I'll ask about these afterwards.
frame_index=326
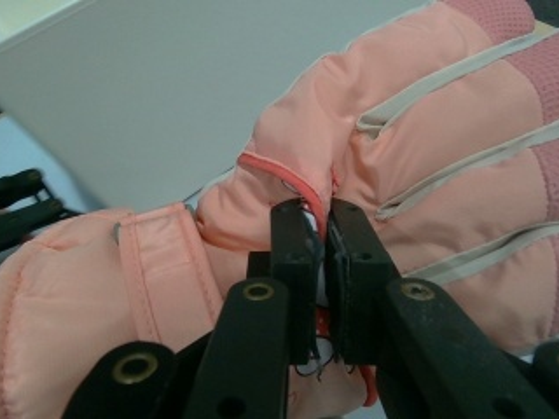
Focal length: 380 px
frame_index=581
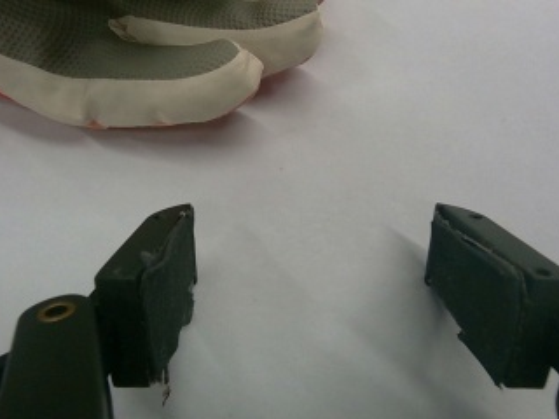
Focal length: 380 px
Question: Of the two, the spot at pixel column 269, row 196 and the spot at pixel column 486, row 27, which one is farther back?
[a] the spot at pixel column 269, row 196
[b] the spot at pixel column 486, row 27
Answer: b

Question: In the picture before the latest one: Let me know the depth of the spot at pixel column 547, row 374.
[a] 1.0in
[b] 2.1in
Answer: b

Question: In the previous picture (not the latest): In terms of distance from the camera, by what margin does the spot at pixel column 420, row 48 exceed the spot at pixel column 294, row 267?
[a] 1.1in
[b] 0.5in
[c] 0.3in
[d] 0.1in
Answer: a

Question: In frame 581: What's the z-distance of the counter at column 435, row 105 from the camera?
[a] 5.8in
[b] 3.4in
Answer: a

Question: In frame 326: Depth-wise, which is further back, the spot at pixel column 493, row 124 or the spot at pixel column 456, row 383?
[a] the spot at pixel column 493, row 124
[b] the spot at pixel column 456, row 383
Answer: a

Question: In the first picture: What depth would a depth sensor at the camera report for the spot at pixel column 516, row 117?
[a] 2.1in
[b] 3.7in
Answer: b

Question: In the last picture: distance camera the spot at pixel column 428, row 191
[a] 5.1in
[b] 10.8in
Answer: a

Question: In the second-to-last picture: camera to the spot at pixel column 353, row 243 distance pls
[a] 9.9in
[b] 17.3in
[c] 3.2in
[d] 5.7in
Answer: c

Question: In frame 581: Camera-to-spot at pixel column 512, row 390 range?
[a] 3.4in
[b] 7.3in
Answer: a

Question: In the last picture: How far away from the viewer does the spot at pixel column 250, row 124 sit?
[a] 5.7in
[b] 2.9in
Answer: a

